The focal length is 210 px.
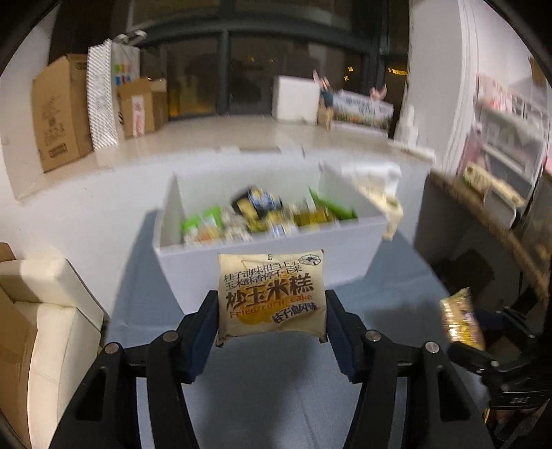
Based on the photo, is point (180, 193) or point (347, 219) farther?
point (180, 193)

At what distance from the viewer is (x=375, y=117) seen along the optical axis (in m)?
0.690

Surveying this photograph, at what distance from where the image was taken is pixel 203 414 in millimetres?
161

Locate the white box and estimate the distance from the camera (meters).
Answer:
(276, 241), 0.211 meters

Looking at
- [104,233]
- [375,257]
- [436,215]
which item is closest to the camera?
[375,257]

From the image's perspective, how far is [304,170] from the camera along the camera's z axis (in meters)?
0.396

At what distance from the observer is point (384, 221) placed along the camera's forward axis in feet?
0.819

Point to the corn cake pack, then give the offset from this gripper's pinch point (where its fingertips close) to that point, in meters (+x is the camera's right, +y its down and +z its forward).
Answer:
(272,294), offset (0.000, -0.007, -0.025)

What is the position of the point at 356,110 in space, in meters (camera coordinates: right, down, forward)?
(0.323, -0.498, 0.663)

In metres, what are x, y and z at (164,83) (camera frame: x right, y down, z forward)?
(-0.457, -0.657, 0.630)

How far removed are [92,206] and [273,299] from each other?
55.3cm

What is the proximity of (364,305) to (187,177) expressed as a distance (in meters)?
0.357

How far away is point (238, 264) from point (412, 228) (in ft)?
2.693

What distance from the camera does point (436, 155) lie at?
55.2 cm

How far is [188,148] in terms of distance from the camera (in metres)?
0.414

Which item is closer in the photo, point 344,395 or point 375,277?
point 344,395

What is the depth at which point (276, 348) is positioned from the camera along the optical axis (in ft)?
0.768

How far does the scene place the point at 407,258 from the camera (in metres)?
0.370

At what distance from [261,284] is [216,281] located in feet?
0.429
